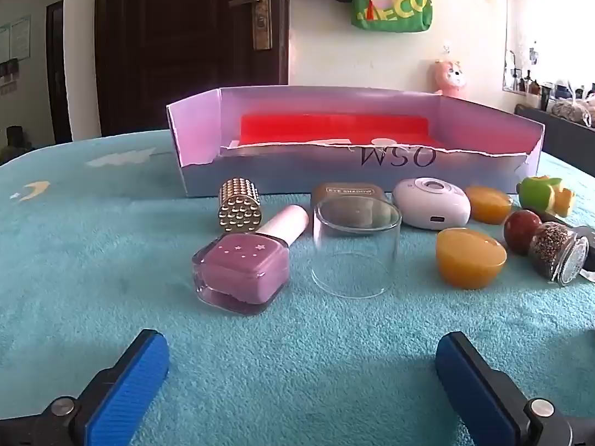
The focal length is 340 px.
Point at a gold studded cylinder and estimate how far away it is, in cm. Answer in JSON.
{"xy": [240, 200], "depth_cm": 18.5}
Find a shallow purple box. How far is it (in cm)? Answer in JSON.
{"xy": [496, 138], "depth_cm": 31.2}
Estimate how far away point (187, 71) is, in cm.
101.3
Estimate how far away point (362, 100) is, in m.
0.415
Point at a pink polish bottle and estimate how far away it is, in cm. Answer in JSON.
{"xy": [240, 272], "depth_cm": 12.9}
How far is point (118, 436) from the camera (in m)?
0.067
